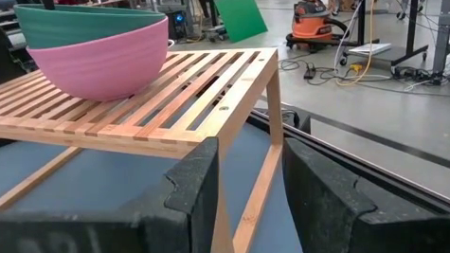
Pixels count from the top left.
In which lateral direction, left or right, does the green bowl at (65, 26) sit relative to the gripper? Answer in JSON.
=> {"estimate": "left"}
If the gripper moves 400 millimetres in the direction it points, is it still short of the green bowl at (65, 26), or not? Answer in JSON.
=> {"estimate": false}
